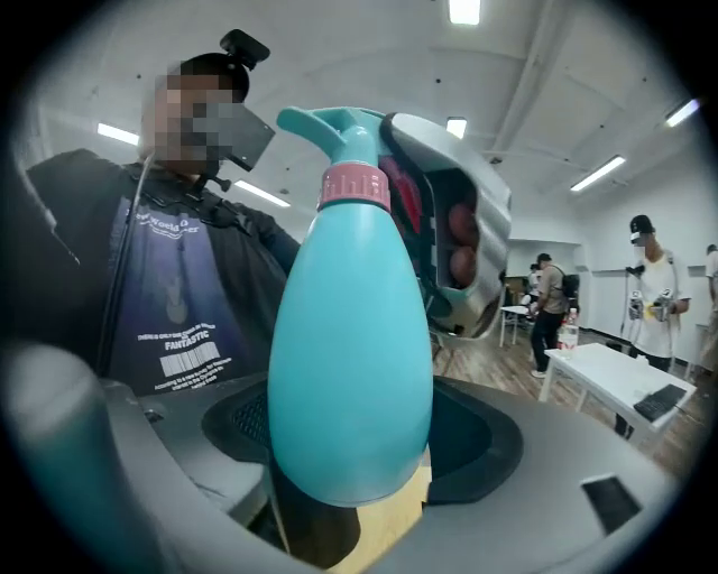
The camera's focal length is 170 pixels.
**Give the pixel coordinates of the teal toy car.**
I don't see any teal toy car in this image.

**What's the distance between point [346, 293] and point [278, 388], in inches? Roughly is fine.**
3 inches

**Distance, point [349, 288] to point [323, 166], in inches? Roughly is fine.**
183 inches

